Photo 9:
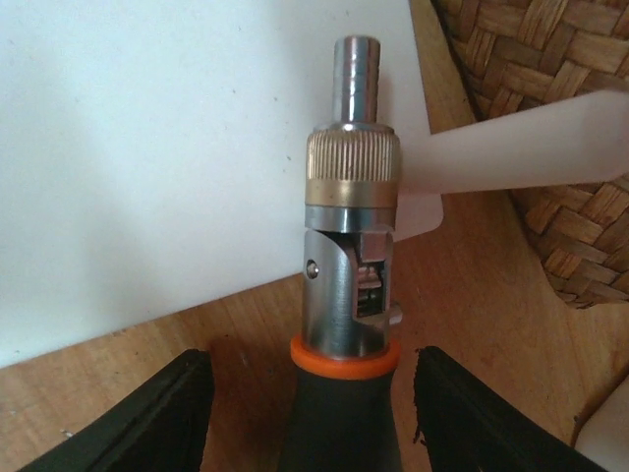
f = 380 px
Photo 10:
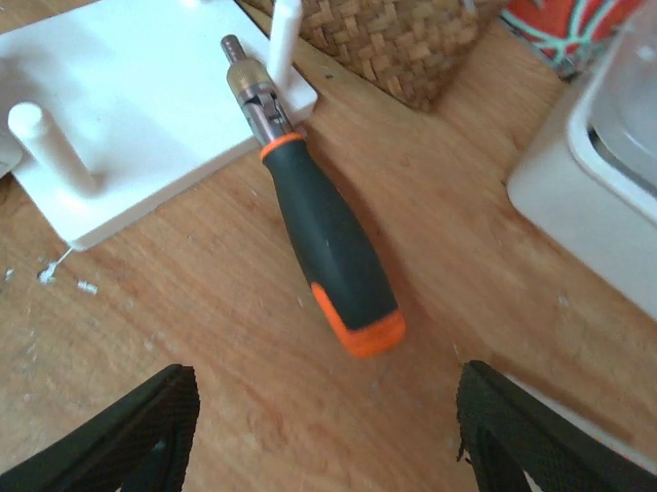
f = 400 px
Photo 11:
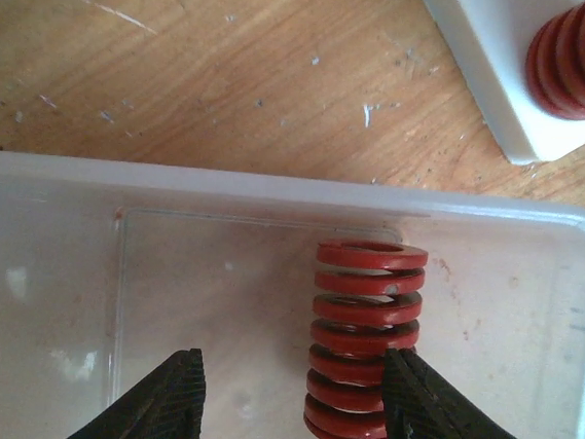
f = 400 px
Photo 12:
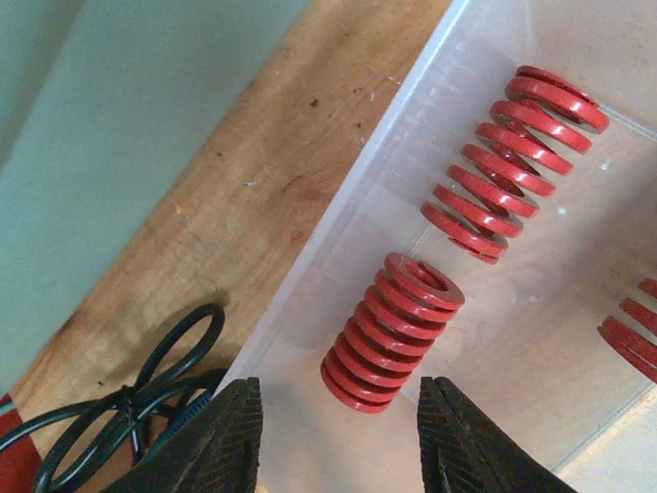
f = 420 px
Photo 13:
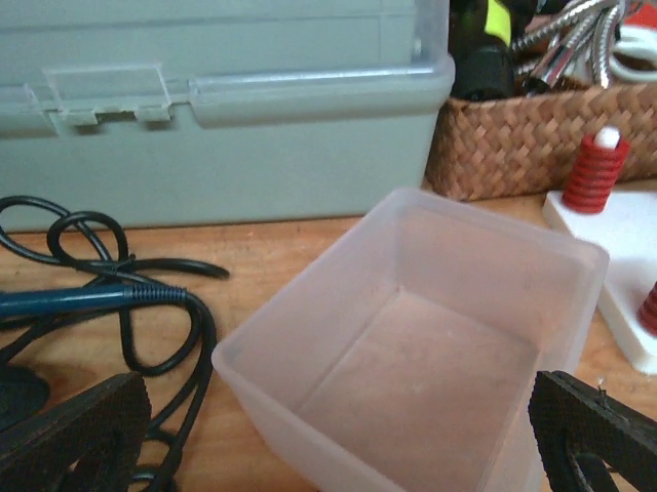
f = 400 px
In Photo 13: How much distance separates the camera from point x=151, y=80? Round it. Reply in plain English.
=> The camera is 0.25 metres from point x=151, y=80.
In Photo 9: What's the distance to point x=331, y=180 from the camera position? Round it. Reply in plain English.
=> Its depth is about 0.08 metres.
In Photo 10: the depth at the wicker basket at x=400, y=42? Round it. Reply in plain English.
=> About 0.22 metres from the camera.
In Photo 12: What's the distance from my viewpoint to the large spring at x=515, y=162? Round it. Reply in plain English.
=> Looks like 0.12 metres.
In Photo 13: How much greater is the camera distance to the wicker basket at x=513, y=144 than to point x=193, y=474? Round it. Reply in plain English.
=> About 0.13 metres.
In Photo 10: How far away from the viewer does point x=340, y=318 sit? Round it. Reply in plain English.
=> Estimated at 0.19 metres.
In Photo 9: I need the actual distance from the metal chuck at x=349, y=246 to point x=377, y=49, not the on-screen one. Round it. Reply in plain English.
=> roughly 0.04 metres
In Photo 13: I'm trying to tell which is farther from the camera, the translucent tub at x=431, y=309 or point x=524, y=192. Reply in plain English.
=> Point x=524, y=192 is the farther one.
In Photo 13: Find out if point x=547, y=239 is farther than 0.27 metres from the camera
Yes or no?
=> no
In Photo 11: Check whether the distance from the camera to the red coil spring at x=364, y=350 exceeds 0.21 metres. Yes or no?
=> no
